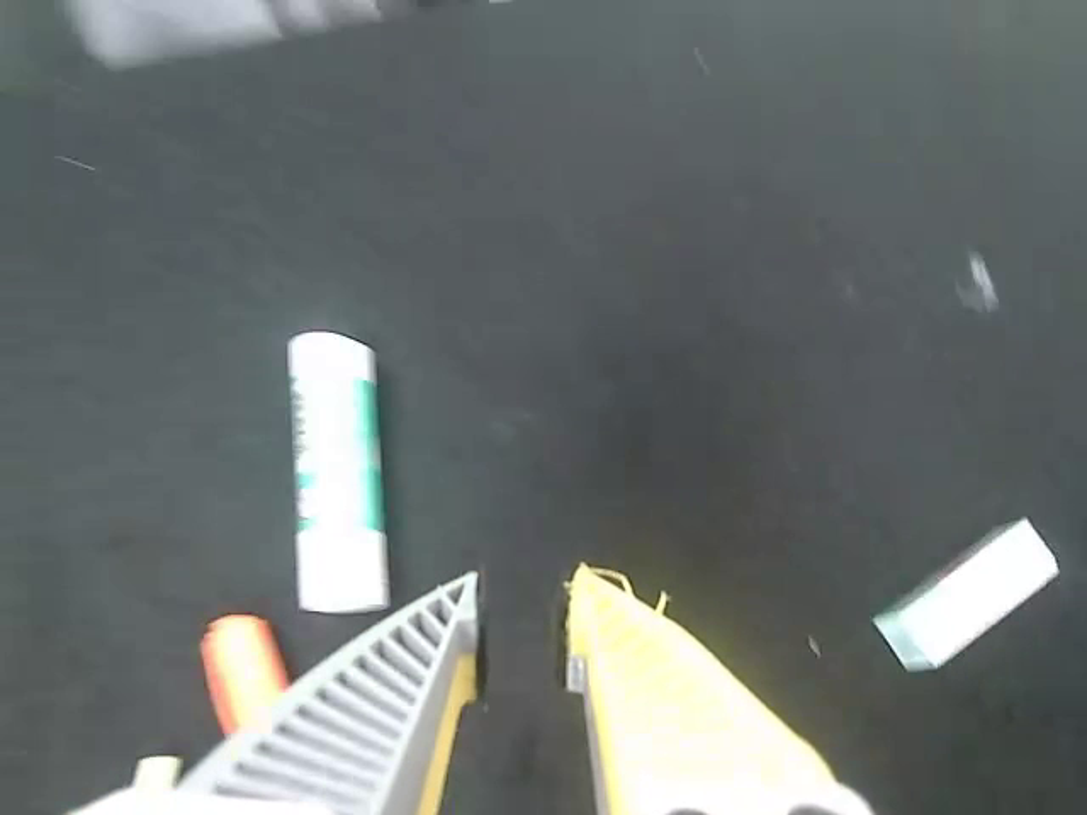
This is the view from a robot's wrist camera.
- Actual length of the green label, please.
A. 36 millimeters B. 79 millimeters C. 17 millimeters
- B
- Let me know whether the green label exceeds 13 millimeters in width.
A. Yes B. No
- A
- If I'm looking through this camera, how far away is the green label?
A. 317 millimeters B. 214 millimeters
- B
